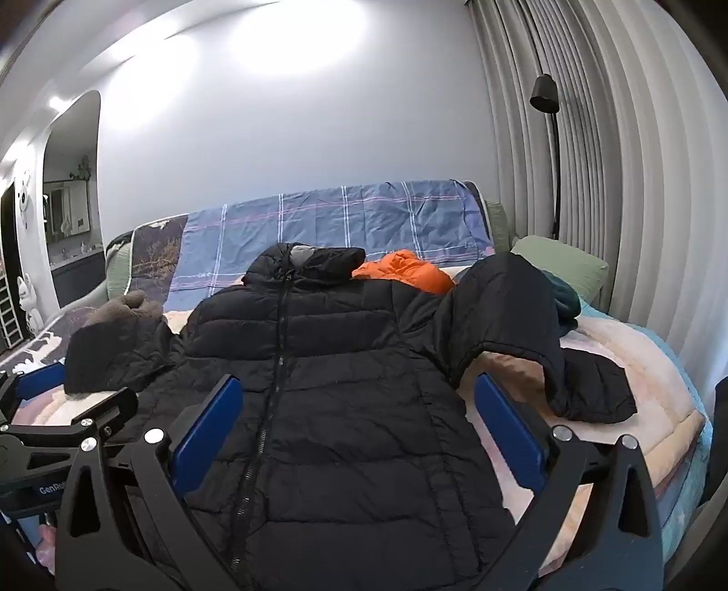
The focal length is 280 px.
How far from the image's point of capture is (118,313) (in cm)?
45.5

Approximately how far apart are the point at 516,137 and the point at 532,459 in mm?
1738

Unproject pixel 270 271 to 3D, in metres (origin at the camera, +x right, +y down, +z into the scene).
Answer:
(-0.168, -0.048, 0.517)

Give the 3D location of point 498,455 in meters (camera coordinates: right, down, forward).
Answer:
(0.143, 0.162, 0.229)

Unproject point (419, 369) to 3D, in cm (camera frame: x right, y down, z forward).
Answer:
(8.1, 9.7, 36.3)

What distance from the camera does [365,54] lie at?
1215 millimetres

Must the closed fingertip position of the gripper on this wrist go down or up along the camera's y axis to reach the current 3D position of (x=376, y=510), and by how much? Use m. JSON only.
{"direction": "down", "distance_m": 0.144}

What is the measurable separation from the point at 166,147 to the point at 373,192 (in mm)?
1336

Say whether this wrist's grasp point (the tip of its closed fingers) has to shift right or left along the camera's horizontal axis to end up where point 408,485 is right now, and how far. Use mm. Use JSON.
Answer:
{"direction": "right", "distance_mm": 44}

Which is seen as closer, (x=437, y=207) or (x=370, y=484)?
(x=370, y=484)

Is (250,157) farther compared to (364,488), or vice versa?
(250,157)

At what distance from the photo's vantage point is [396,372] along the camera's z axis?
1.206ft

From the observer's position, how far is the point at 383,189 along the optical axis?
134.6 centimetres

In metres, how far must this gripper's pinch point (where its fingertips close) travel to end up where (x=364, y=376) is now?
0.254

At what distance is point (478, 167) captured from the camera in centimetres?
143.6

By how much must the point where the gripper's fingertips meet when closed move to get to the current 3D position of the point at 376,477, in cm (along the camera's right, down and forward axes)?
(1.6, 13.0, 9.3)

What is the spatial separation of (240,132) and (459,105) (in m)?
1.289

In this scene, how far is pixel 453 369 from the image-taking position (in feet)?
1.064

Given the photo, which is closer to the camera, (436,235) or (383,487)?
(383,487)

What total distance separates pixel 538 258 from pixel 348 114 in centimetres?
120.5

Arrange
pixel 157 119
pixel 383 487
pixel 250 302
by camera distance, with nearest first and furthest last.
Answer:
pixel 383 487 < pixel 250 302 < pixel 157 119

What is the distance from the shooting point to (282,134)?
1.322 meters

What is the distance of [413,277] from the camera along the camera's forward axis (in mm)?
513

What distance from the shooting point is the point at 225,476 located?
218 mm

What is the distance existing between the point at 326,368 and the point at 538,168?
147.1 centimetres

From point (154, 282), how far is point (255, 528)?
4.690 ft

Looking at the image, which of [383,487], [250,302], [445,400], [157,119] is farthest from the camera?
[157,119]
